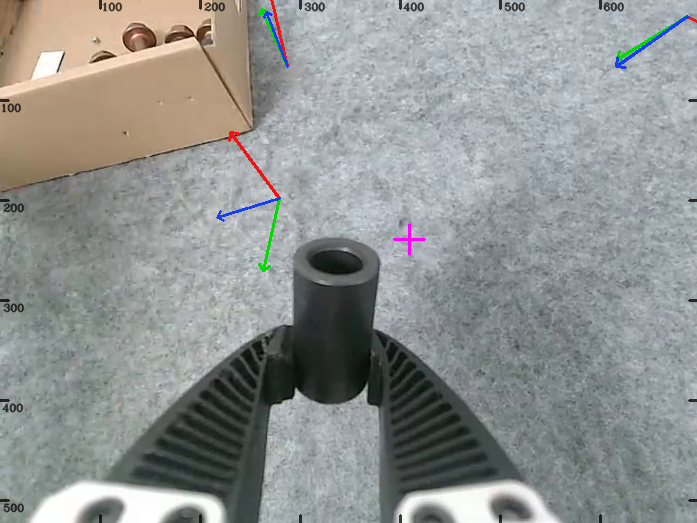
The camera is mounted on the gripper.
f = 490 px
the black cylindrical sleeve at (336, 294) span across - 19 millimeters
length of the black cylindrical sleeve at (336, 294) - 43 millimeters
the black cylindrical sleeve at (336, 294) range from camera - 108 millimeters
